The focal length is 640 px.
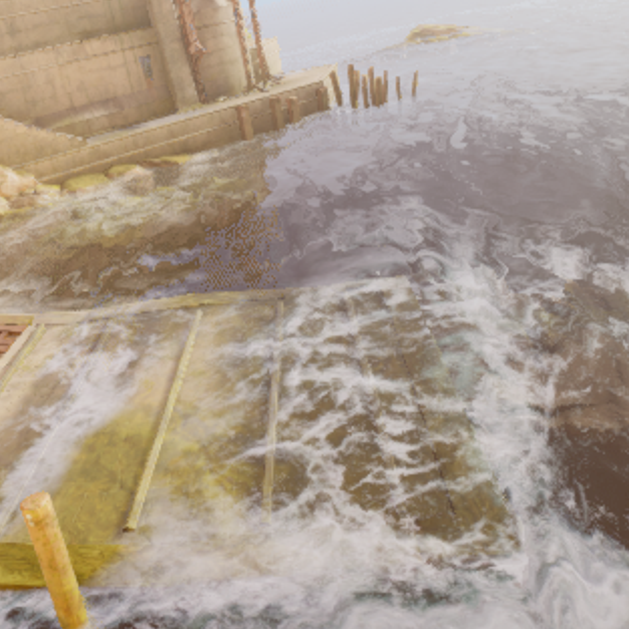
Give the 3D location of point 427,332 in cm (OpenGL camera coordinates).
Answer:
(178, -27, -1109)

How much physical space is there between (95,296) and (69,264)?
273 cm

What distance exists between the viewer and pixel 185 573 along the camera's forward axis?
6907 millimetres

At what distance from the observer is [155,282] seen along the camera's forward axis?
16517mm

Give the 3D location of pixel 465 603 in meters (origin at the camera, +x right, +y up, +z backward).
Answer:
(1.49, -2.97, -7.09)

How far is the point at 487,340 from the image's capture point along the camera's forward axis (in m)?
10.8

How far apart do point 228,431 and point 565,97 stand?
2572 centimetres

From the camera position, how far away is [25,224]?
69.1 feet

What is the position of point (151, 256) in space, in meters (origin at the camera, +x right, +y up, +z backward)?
(-4.77, 1.71, -18.01)

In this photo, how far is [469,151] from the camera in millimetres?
23587

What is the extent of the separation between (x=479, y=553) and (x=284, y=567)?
1973 mm

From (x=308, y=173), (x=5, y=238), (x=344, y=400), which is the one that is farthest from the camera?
(x=308, y=173)

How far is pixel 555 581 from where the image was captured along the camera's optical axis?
295 inches

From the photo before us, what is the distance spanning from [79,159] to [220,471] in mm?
19113

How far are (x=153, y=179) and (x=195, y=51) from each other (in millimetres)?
6506

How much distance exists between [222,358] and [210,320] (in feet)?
4.83

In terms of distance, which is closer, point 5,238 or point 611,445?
point 611,445

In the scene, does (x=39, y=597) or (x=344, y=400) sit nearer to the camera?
(x=39, y=597)

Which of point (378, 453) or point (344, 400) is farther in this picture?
point (344, 400)

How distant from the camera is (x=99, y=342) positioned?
37.9 feet

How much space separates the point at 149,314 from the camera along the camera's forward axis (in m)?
12.6

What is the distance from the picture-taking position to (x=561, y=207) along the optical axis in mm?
17345

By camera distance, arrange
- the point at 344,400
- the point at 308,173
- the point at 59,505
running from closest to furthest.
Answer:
the point at 59,505, the point at 344,400, the point at 308,173
